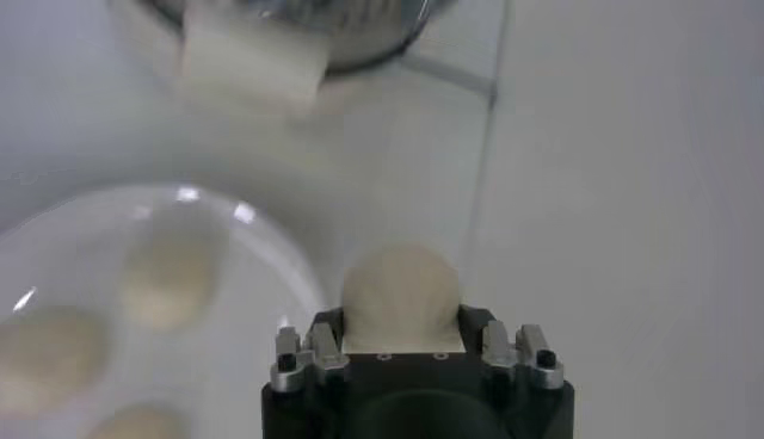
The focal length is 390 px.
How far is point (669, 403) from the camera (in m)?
0.681
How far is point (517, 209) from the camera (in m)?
0.569
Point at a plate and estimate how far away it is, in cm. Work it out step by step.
Location: (195, 369)
Opposite edges: (162, 186), (162, 403)
Apparent size = 403 − 186 = 217 px
Actual size ≈ 20.1 cm
Depth = focal length × actual size / apparent size = 390 × 20.1 / 217 = 36.1 cm
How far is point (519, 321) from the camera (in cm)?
55.6
